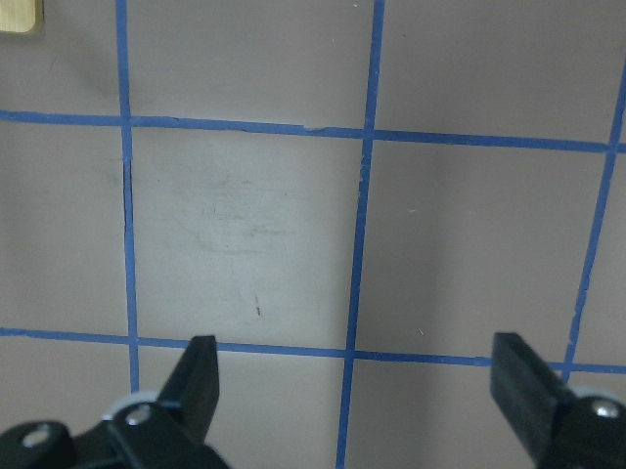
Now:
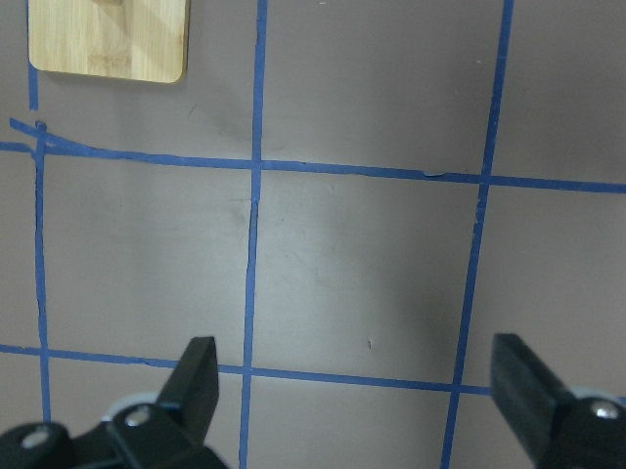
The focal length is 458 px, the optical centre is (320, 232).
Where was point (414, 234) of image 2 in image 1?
[297, 193]
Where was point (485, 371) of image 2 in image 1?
[380, 337]
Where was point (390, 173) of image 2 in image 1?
[269, 128]
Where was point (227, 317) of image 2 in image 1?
[107, 285]
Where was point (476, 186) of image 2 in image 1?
[359, 141]
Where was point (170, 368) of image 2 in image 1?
[53, 340]
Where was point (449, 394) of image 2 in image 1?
[343, 360]
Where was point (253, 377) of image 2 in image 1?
[140, 347]
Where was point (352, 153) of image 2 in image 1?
[227, 108]
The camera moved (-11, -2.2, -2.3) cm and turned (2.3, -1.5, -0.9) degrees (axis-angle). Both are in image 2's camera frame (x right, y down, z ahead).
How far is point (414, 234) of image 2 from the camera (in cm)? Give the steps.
In image 1: (297, 193)
Lens distortion: small
Without the rotation = (297, 193) rotated by (-2.3, 1.5, 0.9) degrees = (310, 211)
Disparity in x = 310 - 414 = -104 px
Pixels from centre = 310 - 320 = -10 px
Depth = (focal length × move right - pixels from centre × move ahead) / disparity = (458 × (-11) - (-10) × (-2.3)) / (-104) = (-5038 - 23) / (-104) = -5061 / (-104) = 48.7 cm
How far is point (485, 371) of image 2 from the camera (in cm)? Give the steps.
In image 1: (380, 337)
Lens distortion: small
Without the rotation = (380, 337) rotated by (-2.3, 1.5, 0.9) degrees = (391, 358)
Disparity in x = 391 - 485 = -94 px
Pixels from centre = 391 - 320 = 71 px
Depth = (focal length × move right - pixels from centre × move ahead) / disparity = (458 × (-11) - 71 × (-2.3)) / (-94) = (-5038 - (-163.3)) / (-94) = -4874.7 / (-94) = 51.9 cm
